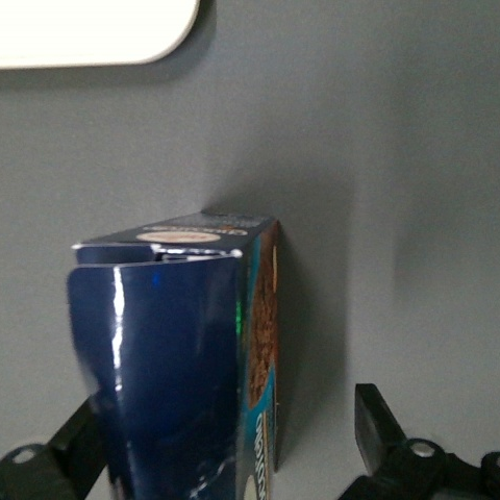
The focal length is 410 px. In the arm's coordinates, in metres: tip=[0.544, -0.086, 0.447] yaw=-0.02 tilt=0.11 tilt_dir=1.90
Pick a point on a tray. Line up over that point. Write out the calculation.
Tray: pixel (52, 30)
Going straight down, the gripper lands at: (233, 384)
Gap right in the image ≈ -0.094 m
Gap up in the image ≈ 0.165 m
Image right, in the arm's axes = (cos(yaw), sin(yaw)) = (cos(-0.02), sin(-0.02)) = (1.000, -0.020)
Image up, in the arm's axes = (-sin(yaw), cos(yaw)) = (0.020, 1.000)
Move = gap right · image right + gap up · image up = -0.094 · (1.000, -0.020) + 0.165 · (0.020, 1.000) = (-0.091, 0.167) m
Goal = tip + move = (0.544, -0.086) + (-0.091, 0.167) = (0.453, 0.081) m
Distance to move = √((-0.091)² + 0.167²) = 0.190 m
Lined up before moving (within 0.02 m)? 0.190 ≥ 0.02, so no
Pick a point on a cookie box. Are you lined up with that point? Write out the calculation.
Cookie box: pixel (171, 364)
Going straight down, the gripper lands at: (233, 384)
Gap right in the image ≈ -0.007 m
Gap up in the image ≈ 0.031 m
Image right, in the arm's axes = (cos(yaw), sin(yaw)) = (cos(-0.02), sin(-0.02)) = (1.000, -0.020)
Image up, in the arm's axes = (-sin(yaw), cos(yaw)) = (0.020, 1.000)
Move = gap right · image right + gap up · image up = -0.007 · (1.000, -0.020) + 0.031 · (0.020, 1.000) = (-0.006, 0.031) m
Goal = tip + move = (0.544, -0.086) + (-0.006, 0.031) = (0.538, -0.055) m
Distance to move = √((-0.006)² + 0.031²) = 0.032 m
Lined up (within 0.02 m)? 0.032 ≥ 0.02, so no
